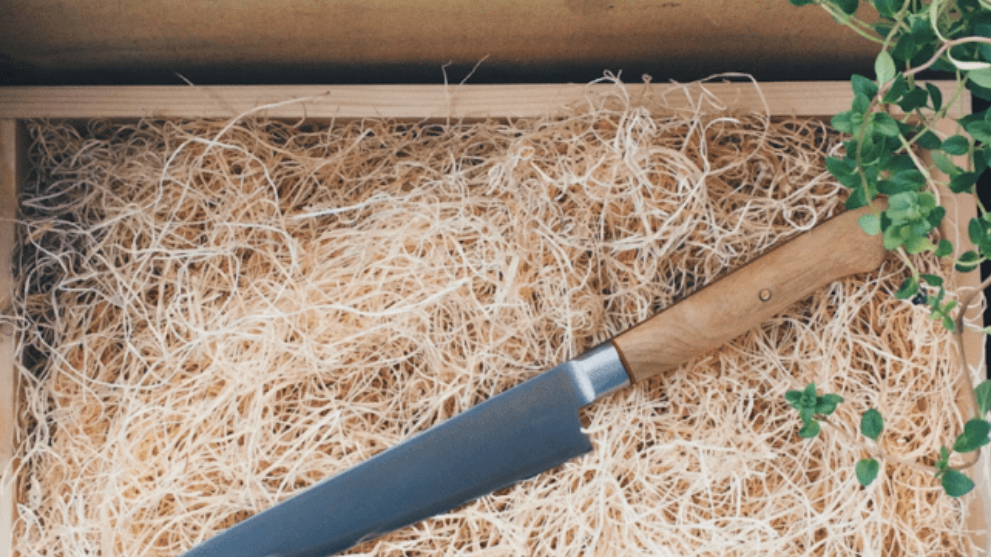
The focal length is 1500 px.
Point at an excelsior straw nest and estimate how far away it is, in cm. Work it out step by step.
Location: (423, 323)
Edges: (23, 360), (956, 508)
Apparent size = sqrt((956 - 23)^2 + (508 - 360)^2) = 945 px
Actual size: about 32.2 cm
Distance = focal length * actual size / apparent size = 1500 * 32.2 / 945 = 51.1 cm
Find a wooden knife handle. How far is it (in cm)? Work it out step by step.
Location: (749, 295)
Edges: (621, 363), (871, 233)
Apparent size = sqrt((871 - 621)^2 + (363 - 233)^2) = 282 px
Actual size: about 9.2 cm
Distance = focal length * actual size / apparent size = 1500 * 9.2 / 282 = 48.9 cm
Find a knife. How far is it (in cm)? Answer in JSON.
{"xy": [508, 425], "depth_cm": 49.3}
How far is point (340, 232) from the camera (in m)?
0.520
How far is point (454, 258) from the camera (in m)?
0.514
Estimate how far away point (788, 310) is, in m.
0.510
